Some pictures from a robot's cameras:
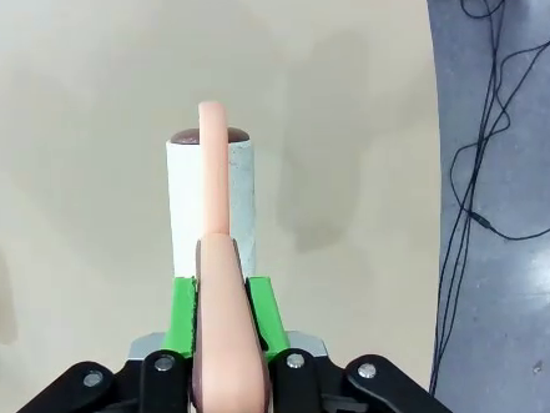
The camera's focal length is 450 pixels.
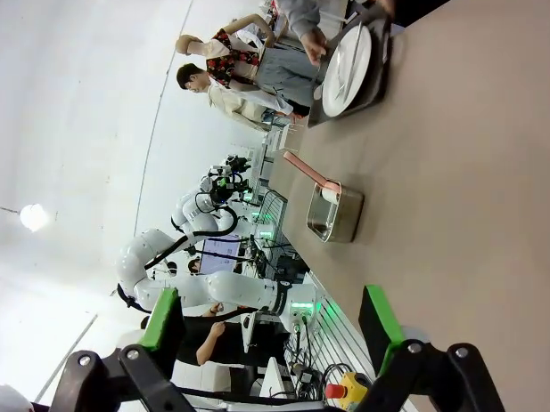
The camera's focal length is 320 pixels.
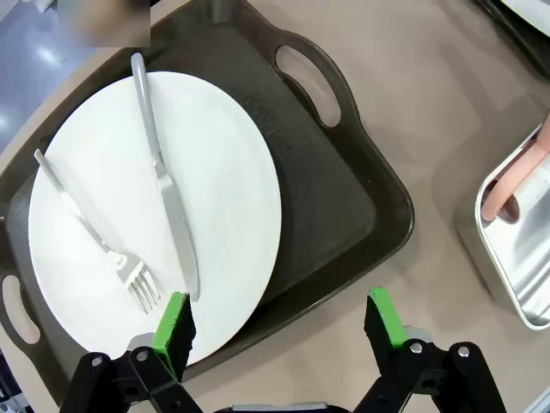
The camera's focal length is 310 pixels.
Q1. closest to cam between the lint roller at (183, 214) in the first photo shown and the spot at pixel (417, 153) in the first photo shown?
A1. The lint roller at (183, 214) in the first photo shown

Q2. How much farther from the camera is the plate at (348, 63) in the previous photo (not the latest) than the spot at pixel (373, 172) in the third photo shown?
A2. 56.2 centimeters

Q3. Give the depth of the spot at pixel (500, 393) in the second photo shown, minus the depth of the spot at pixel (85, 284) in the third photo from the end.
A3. -18.6 centimeters

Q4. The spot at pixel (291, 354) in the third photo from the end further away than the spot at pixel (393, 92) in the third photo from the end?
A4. No

